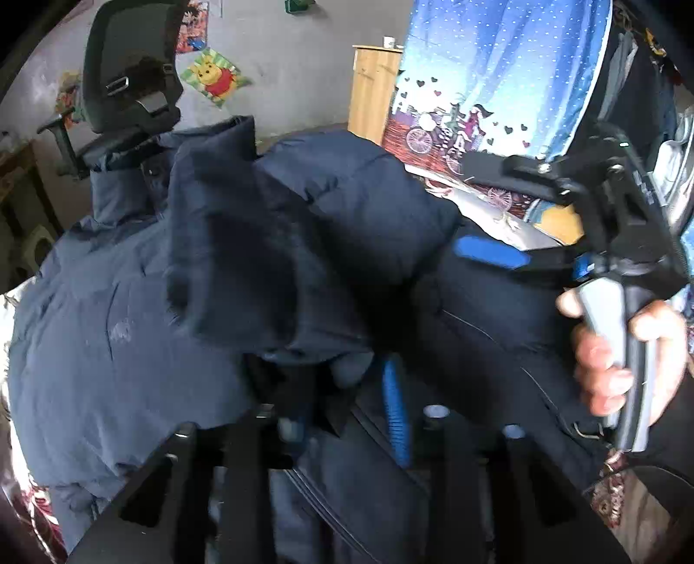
Between pixel (149, 154) and pixel (359, 490), the one more in the foreground is pixel (359, 490).
The estimated distance from pixel (449, 189) to pixel (191, 434) is 0.346 m.
Relative to the camera, pixel (494, 219) sits at a depth of 0.273 m.
In this photo, of pixel (407, 423) and pixel (322, 147), the one closer to the camera is pixel (407, 423).
Of pixel (191, 434) and pixel (449, 189), the camera is closer to pixel (191, 434).
Going straight from pixel (149, 154) to pixel (359, 490) covers 0.373 m.
